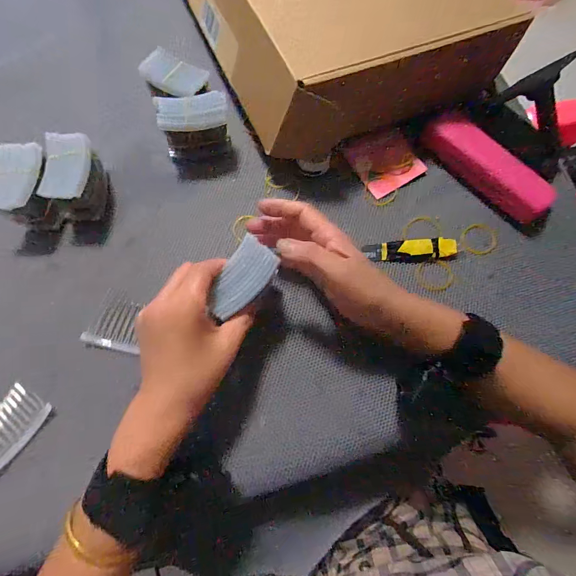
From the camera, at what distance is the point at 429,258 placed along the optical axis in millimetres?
356

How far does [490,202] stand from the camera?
37.6cm

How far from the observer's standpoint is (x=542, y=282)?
31.7 centimetres

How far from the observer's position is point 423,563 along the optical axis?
278 millimetres

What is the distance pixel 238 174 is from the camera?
15.20 inches

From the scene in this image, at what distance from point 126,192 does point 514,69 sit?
1.429 feet

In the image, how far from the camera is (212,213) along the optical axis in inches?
15.23

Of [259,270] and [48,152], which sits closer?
[259,270]

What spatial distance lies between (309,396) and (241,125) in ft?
0.971

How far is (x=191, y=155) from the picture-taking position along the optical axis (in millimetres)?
380

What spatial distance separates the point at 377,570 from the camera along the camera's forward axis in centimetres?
28.4

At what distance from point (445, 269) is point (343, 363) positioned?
144 millimetres

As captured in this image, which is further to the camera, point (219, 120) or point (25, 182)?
point (219, 120)

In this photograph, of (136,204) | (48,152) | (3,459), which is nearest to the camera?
(3,459)

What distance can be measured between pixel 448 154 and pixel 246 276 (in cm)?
27.7

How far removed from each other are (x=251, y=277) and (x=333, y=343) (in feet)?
0.368

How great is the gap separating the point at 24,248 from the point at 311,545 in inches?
16.95

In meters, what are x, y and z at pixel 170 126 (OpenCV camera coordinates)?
(-0.125, -0.172, 0.370)

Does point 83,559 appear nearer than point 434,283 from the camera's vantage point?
Yes

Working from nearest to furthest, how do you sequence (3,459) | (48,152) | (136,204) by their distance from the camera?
(3,459) → (48,152) → (136,204)

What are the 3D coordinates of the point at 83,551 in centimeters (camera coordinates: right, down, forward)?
(-13.5, 17.4, 23.0)

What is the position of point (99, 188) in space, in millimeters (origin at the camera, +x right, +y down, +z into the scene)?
(-195, -103, 360)

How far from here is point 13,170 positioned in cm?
31.5
